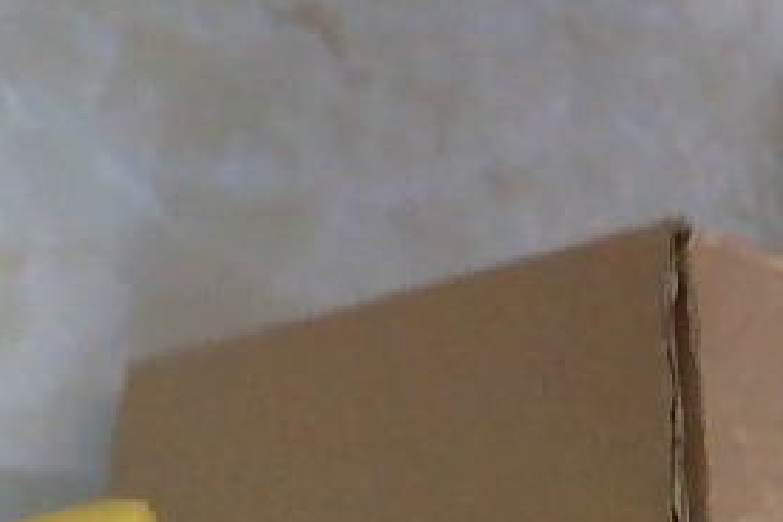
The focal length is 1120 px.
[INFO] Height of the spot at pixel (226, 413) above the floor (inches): 2.6
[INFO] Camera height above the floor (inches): 11.6
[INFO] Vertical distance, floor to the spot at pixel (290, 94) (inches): 0.0
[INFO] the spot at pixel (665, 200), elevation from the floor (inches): 0.0
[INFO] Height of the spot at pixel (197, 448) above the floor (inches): 2.2
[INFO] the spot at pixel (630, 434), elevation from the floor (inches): 6.5
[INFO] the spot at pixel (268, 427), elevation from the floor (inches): 3.2
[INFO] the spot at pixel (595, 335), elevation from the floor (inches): 6.3
